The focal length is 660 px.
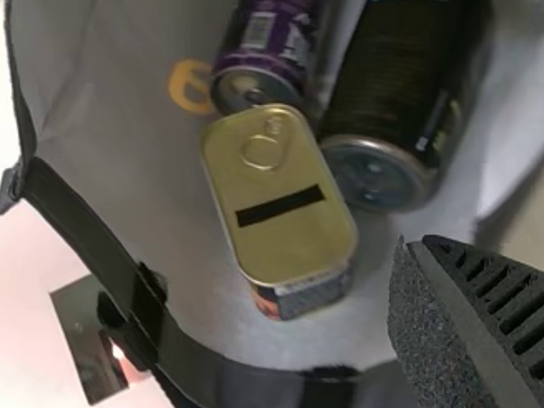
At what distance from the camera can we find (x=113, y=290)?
10.04 inches

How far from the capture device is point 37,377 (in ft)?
1.073

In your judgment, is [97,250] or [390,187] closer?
[97,250]

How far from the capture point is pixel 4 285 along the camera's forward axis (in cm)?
35.7

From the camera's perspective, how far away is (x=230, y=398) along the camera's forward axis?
30.9 cm

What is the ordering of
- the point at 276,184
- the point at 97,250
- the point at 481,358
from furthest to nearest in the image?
the point at 276,184 → the point at 97,250 → the point at 481,358

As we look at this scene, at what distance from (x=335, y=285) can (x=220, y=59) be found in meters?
0.141

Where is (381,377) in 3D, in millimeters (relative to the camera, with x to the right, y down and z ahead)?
(50, 80, 305)

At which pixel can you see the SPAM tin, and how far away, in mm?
(281, 199), 312 mm

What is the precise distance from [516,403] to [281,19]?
1.032ft

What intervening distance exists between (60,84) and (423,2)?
19.5 centimetres

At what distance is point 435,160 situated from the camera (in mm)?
312

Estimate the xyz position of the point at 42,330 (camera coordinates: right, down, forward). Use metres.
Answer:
(-0.123, 0.068, 0.341)

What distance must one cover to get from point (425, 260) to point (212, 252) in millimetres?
251

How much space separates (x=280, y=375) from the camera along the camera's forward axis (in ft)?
1.030

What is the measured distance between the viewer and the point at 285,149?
12.88 inches

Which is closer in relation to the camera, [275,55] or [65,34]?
[65,34]

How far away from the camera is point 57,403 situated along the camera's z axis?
31.9 centimetres
